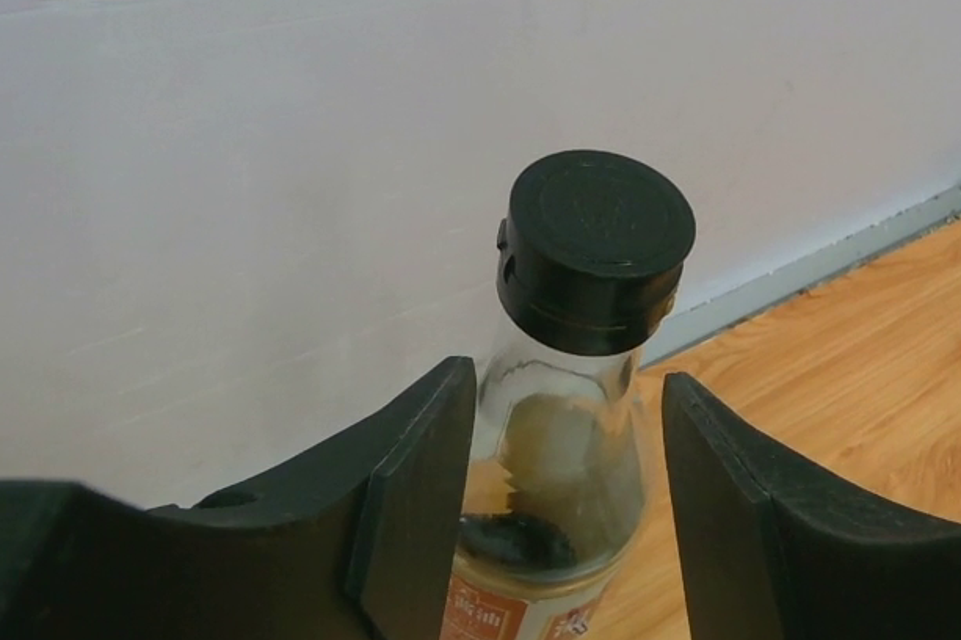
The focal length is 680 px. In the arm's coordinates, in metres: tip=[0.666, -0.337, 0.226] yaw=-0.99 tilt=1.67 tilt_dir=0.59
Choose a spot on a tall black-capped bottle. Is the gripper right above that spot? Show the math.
Tall black-capped bottle: pixel (598, 231)
Going straight down, the gripper lands at: (566, 381)
Offset right in the image ≈ -0.001 m
Offset up in the image ≈ -0.009 m, after correcting for the viewing angle (in raw pixels, the point is above the landing spot)
Image right, in the arm's axes = (cos(yaw), sin(yaw)) = (cos(-0.99), sin(-0.99)) = (0.549, -0.836)
Image up, in the arm's axes = (-sin(yaw), cos(yaw)) = (0.836, 0.549)
Move = offset right × image right + offset up × image up = -0.001 × (0.549, -0.836) + (-0.009) × (0.836, 0.549) = (-0.008, -0.004) m
Goal = tip + move = (0.666, -0.337) + (-0.008, -0.004) = (0.658, -0.341) m
Distance to move = √((-0.008)² + (-0.004)²) = 0.009 m
Lined up (within 0.02 m)? 0.009 < 0.02, so yes
